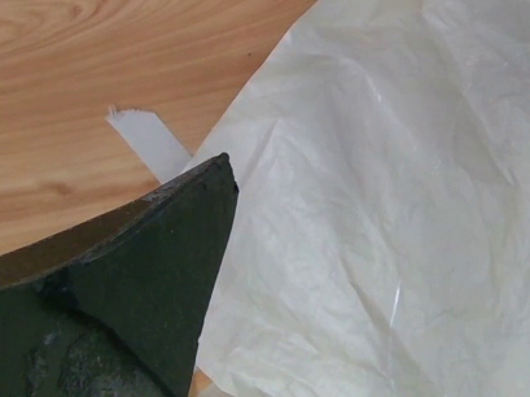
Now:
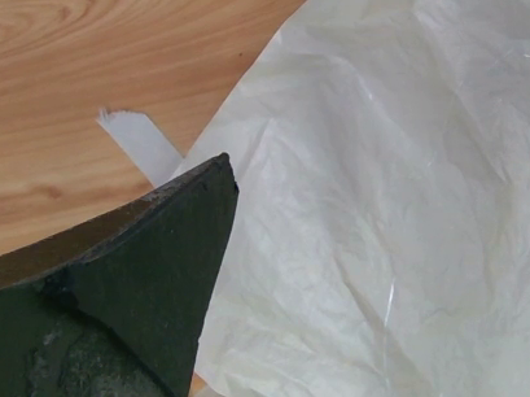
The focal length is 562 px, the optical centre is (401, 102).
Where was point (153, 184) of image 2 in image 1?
[159, 183]
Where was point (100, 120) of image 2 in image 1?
[109, 118]
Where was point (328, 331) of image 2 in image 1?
[334, 331]
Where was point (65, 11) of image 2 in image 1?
[76, 9]
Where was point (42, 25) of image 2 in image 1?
[53, 23]
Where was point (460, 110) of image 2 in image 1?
[468, 113]
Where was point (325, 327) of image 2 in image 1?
[331, 327]
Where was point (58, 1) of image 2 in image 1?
[70, 0]
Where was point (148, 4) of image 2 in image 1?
[158, 3]
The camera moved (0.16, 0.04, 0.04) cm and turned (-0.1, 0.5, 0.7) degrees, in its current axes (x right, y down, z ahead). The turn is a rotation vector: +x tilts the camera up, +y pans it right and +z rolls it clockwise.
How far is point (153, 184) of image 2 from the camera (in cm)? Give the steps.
Same point in image 1: (159, 183)
Lens distortion: small
Without the rotation = (159, 183) rotated by (0.1, -0.5, -0.7) degrees = (154, 185)
Disparity in x = 154 - 153 = 1 px, too small to triangulate
Depth by eye ~ 34.8 cm
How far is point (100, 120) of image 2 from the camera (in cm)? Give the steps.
Same point in image 1: (109, 118)
Lens distortion: small
Without the rotation = (109, 118) rotated by (0.1, -0.5, -0.7) degrees = (103, 121)
Disparity in x = 103 - 100 = 3 px, too small to triangulate
Depth by eye ~ 35.1 cm
